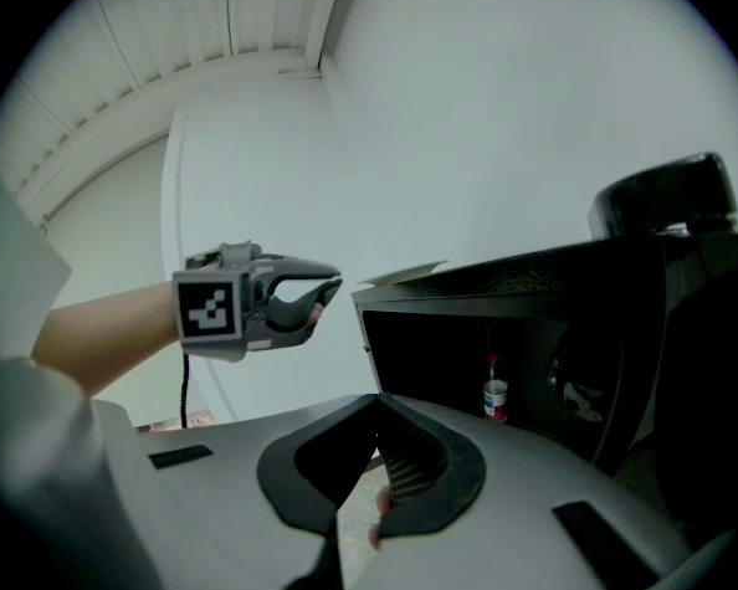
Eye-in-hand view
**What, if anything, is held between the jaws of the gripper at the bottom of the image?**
Nothing is visibly held.

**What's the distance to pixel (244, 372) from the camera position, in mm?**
Roughly 726mm

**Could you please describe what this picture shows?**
The picture shows a wide-angle view of a pale-walled room with a dark open cabinet containing a red-capped bottle, a black gripper in the foreground, and an arm extending a second, grey gripper that bears a black-and-white square marker.

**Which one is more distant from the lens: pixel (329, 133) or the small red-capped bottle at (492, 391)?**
Pixel (329, 133)

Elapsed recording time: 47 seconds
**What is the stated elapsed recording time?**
The stated elapsed recording time is 47 seconds.

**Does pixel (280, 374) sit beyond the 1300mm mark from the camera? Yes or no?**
No

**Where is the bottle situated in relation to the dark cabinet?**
Inside the open cabinet.

